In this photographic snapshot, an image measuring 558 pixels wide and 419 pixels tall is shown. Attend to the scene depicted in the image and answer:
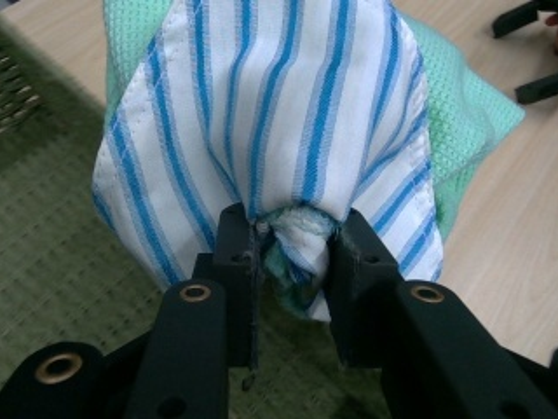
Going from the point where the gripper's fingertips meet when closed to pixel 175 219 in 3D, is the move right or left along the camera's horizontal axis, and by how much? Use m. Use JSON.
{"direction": "left", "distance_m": 0.033}

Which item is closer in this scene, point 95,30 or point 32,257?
point 32,257

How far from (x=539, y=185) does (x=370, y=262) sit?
342mm

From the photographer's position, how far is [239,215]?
0.099 metres

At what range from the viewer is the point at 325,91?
89 millimetres

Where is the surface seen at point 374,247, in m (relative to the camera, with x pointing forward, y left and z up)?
(0.083, -0.020, -0.008)

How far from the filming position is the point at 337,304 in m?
0.087

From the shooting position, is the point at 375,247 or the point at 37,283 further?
the point at 37,283

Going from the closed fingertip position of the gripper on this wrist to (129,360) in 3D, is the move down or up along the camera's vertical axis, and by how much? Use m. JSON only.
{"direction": "down", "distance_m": 0.019}

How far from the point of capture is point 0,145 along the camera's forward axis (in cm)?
29.2

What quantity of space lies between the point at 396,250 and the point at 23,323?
25.5 cm

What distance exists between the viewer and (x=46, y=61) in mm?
202

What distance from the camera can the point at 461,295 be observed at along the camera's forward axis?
29.6 cm

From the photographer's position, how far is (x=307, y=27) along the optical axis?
93 mm

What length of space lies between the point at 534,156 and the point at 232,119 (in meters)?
0.362

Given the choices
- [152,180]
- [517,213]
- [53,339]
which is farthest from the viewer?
[517,213]

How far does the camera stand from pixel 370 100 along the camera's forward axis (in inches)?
3.59

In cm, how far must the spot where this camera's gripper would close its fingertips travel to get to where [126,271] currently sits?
19.2

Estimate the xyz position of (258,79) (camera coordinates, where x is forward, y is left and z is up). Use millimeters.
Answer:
(93, 5, 32)

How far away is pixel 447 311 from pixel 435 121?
0.071 metres

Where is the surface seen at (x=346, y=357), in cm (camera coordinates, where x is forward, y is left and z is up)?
(8.3, -1.4, -3.2)

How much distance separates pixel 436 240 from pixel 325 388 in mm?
183

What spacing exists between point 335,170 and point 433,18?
0.424m

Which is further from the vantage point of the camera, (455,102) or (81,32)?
(81,32)

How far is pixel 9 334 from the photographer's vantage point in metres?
0.239

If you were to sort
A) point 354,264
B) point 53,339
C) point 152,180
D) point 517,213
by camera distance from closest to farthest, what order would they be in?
point 354,264
point 152,180
point 53,339
point 517,213

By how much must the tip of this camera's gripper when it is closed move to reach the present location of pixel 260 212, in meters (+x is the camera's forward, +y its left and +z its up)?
(-0.021, 0.007, 0.007)
